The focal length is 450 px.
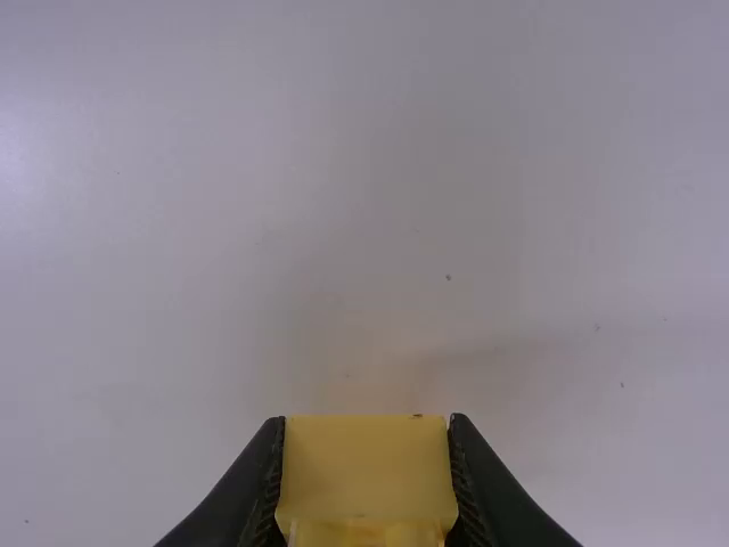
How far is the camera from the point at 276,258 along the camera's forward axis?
110mm

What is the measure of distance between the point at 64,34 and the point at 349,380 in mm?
103

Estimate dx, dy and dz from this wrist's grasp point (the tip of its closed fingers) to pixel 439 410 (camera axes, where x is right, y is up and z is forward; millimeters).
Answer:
(19, -1, 25)

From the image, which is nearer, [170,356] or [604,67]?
[604,67]

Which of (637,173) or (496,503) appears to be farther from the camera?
(637,173)

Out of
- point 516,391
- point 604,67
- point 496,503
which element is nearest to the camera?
point 496,503

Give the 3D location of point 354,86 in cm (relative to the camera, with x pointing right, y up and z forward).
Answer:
(-0.2, 4.2, 9.7)

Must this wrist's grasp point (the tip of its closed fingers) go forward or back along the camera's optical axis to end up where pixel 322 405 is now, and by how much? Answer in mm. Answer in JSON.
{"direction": "forward", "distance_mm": 26}

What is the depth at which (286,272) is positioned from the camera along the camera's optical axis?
0.11 meters

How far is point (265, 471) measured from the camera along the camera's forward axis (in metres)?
0.07

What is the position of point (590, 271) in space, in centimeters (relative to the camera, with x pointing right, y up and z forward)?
(5.4, 0.2, 10.7)

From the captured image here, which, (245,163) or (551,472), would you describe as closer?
(245,163)

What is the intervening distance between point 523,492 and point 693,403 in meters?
0.08

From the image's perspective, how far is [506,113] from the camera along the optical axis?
98 mm

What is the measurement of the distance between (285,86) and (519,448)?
0.11 meters

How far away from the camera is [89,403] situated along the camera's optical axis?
124mm

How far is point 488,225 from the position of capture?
0.345 feet

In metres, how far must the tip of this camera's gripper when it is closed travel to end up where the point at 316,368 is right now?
0.03

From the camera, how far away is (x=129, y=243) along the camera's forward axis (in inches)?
4.33

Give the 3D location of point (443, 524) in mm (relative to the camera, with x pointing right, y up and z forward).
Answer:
(14, -43, 78)

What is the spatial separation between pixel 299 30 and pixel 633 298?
10.0 centimetres

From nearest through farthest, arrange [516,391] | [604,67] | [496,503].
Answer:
1. [496,503]
2. [604,67]
3. [516,391]

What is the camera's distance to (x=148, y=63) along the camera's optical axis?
0.321 feet

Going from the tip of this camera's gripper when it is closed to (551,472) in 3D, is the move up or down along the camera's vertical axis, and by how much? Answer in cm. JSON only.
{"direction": "down", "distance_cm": 2.0}

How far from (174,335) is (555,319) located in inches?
3.85

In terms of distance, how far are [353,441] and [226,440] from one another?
58 mm

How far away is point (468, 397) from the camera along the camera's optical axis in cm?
11.9
